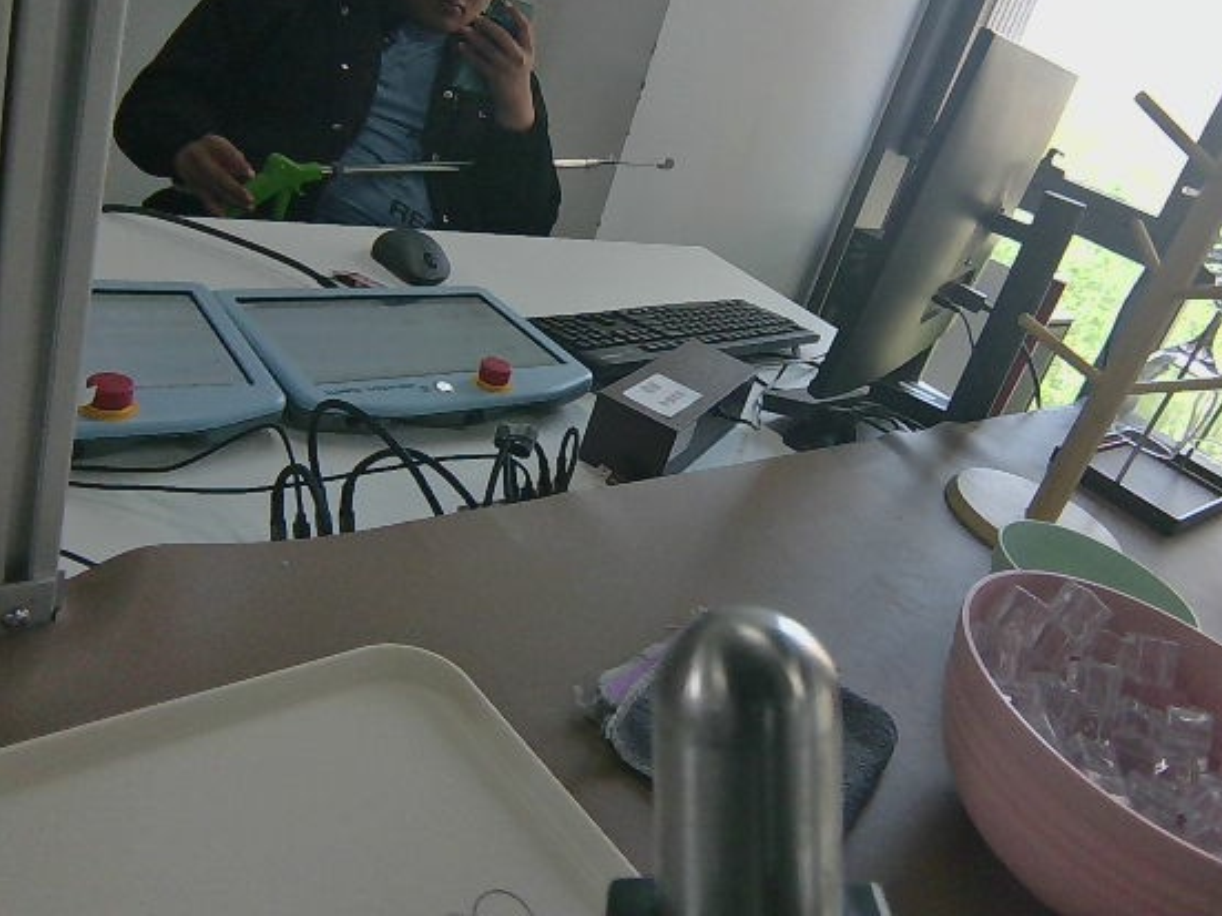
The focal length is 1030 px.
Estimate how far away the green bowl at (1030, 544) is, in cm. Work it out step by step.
True size ≈ 12.3 cm
Edges: (998, 540), (1172, 588)
Apparent size = sqrt((1172 - 998)^2 + (588 - 540)^2) = 180 px
Distance = focal length * true size / apparent size = 1030 * 12.3 / 180 = 70.4 cm
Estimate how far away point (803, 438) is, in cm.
110.5
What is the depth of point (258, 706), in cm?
41.2
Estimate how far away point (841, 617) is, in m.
0.628
